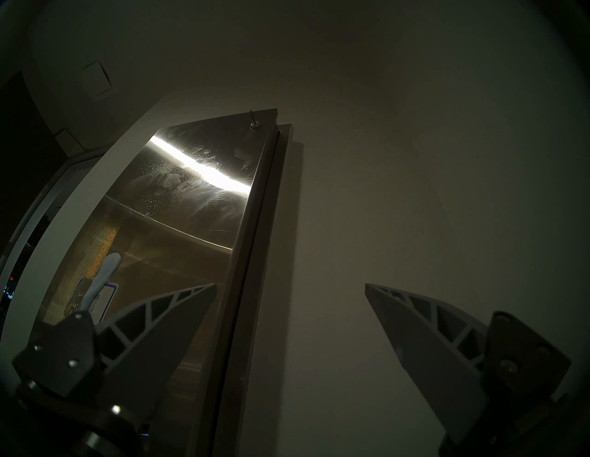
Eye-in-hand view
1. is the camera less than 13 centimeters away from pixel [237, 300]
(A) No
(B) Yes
A
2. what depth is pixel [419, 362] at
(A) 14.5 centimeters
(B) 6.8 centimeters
B
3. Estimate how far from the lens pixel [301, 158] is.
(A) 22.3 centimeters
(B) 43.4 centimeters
B
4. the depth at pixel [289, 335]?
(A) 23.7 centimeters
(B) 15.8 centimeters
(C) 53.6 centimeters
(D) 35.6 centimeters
A
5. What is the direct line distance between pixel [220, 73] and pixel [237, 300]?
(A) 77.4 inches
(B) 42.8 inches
B
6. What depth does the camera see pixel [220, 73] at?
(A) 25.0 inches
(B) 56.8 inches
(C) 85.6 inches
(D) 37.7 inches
D
